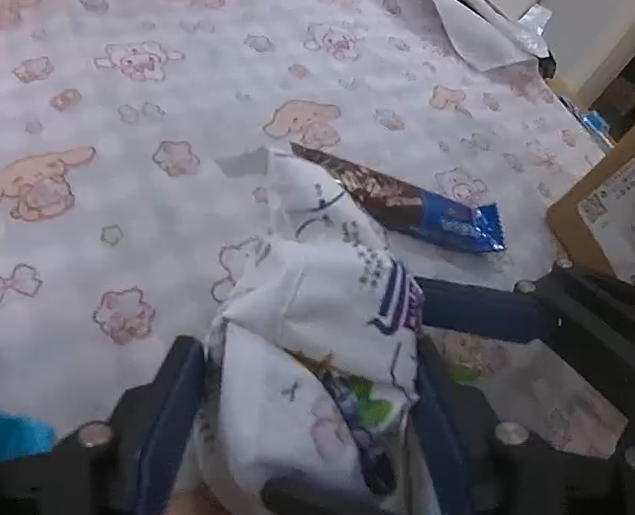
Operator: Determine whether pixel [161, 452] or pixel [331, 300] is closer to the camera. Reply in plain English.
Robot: Pixel [161, 452] and pixel [331, 300] differ in depth, and the closer of them is pixel [161, 452].
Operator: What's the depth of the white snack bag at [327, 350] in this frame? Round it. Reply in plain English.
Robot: Seen from the camera, the white snack bag at [327, 350] lies at a depth of 4 inches.
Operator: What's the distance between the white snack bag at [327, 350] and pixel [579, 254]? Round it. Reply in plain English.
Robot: As the crow flies, the white snack bag at [327, 350] to pixel [579, 254] is 8 inches.
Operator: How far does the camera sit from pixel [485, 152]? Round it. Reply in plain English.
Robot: The photo places pixel [485, 152] at a depth of 11 inches.
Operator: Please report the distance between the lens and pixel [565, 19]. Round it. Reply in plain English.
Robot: The camera sees pixel [565, 19] at a depth of 53 inches.
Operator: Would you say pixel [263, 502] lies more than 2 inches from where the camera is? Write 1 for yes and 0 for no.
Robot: 1
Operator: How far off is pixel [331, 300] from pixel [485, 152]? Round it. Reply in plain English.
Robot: The 3D distance between pixel [485, 152] and pixel [331, 300] comes to 8 inches.
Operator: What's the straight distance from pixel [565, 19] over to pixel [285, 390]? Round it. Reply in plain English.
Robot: The actual distance between pixel [565, 19] and pixel [285, 390] is close to 70 inches.
